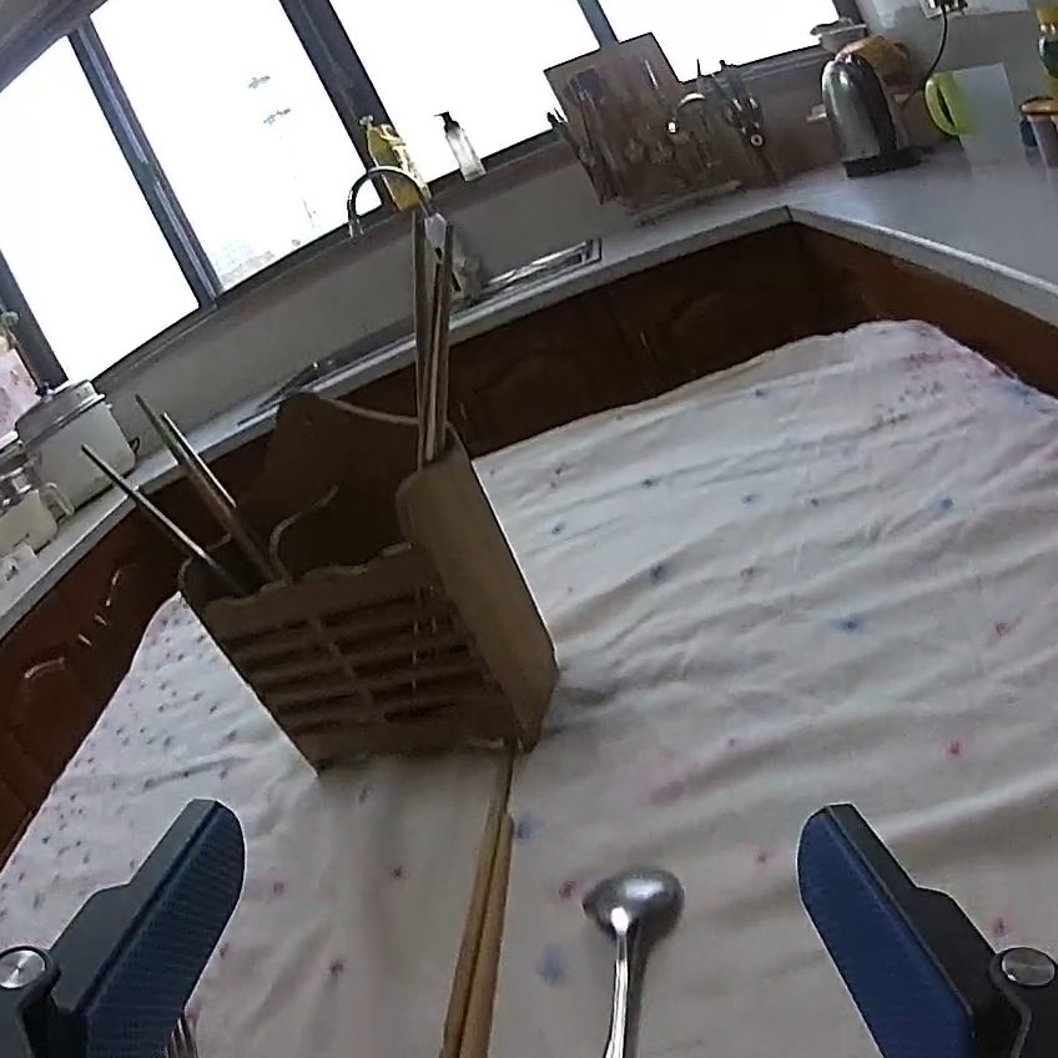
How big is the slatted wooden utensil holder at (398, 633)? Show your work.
Physical size: about 18.5 cm
Edges: (277, 423), (431, 750)
Size in the image = sqrt((431 - 277)^2 + (750 - 423)^2) = 361 px
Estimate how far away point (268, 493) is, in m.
0.393
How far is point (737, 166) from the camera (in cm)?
142.9
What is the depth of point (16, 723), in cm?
108.1
